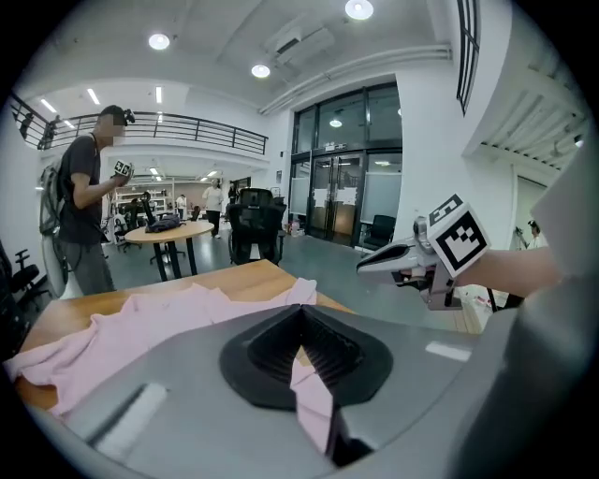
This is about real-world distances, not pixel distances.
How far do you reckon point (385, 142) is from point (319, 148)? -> A string stretched from point (385, 142) to point (319, 148) would measure 192 cm.
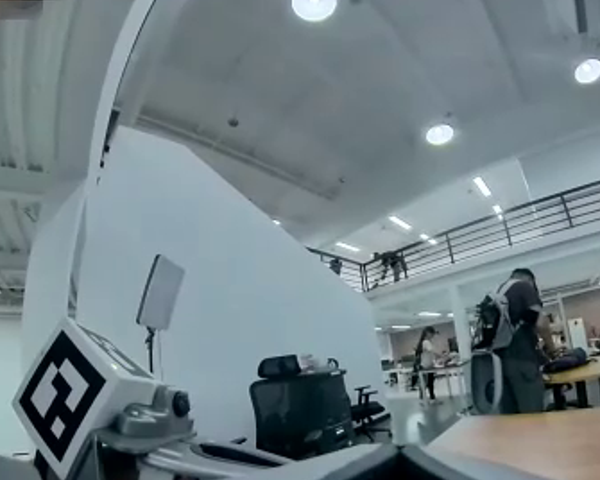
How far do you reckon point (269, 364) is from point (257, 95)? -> A string stretched from point (269, 364) to point (257, 95) would measure 527 cm.
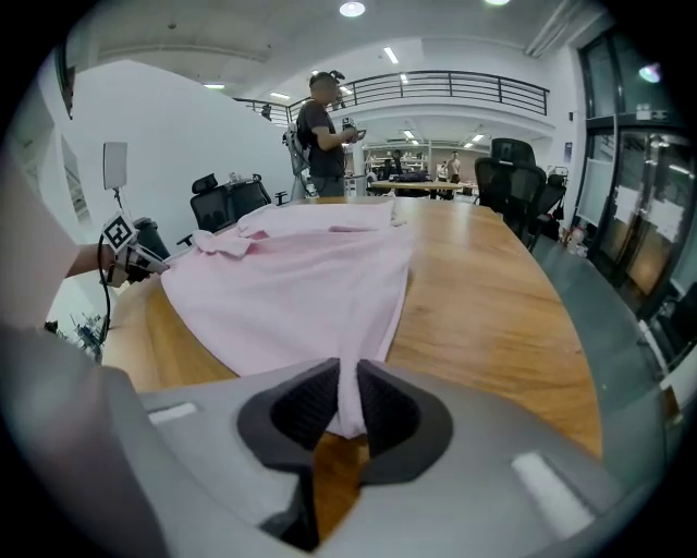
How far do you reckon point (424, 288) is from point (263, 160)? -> A string stretched from point (424, 288) to point (263, 160) would measure 401 cm.
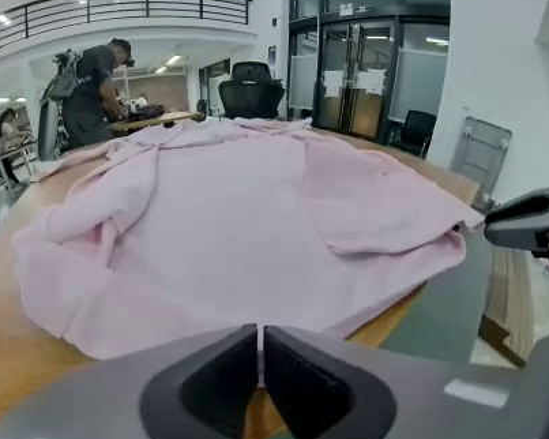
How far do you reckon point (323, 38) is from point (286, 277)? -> A string stretched from point (323, 38) to point (286, 277) would measure 530 cm.
